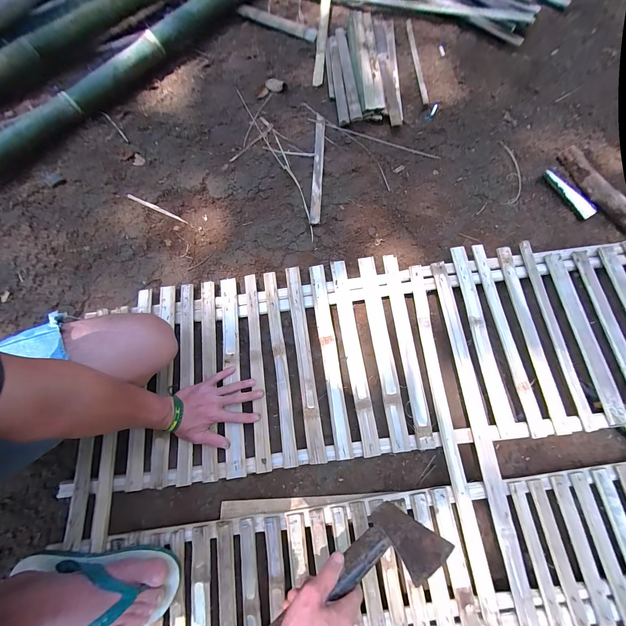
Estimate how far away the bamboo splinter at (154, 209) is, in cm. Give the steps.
Endpoints: (126, 195), (189, 223)
Actual size: about 18.0 cm
Size in the image = sqrt((189 - 126)^2 + (223 - 195)^2) = 69 px
Focal length: about 270 px
Distance = focal length * actual size / size in the image = 270 * 18.0 / 69 = 70.4 cm
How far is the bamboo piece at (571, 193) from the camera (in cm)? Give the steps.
Endpoints: (544, 171), (591, 217)
Actual size: about 16.5 cm
Size in the image = sqrt((591 - 544)^2 + (217 - 171)^2) = 66 px
Distance = focal length * actual size / size in the image = 270 * 16.5 / 66 = 67.5 cm
